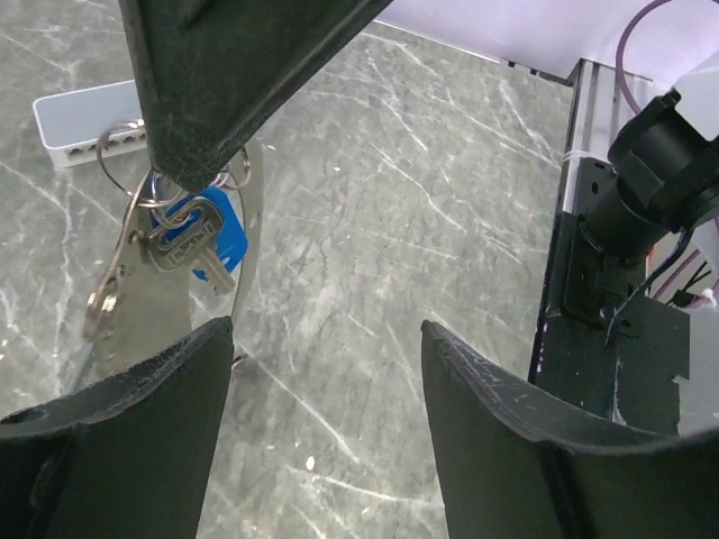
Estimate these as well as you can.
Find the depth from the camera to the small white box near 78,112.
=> Somewhere near 0.424 m.
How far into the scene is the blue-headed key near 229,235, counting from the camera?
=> The blue-headed key near 229,235 sits about 0.155 m away.
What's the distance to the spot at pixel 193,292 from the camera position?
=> 0.374 m, roughly.
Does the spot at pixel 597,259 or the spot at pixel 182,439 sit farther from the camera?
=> The spot at pixel 597,259.
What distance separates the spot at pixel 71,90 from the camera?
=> Roughly 0.467 m.
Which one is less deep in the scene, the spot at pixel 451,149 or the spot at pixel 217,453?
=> I'd say the spot at pixel 217,453.
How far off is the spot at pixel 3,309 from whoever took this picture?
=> Roughly 0.344 m from the viewpoint.
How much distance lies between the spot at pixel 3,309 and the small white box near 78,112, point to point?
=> Roughly 0.188 m.
